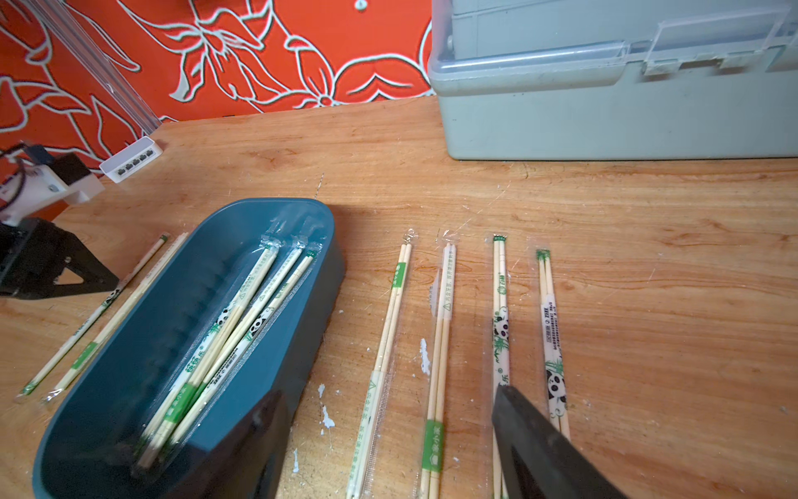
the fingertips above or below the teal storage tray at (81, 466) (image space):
Above.
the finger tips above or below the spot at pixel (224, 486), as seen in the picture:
Above.
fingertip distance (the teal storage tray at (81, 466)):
274 millimetres.
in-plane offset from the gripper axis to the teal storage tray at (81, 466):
Left: 229 millimetres, down: 142 millimetres.
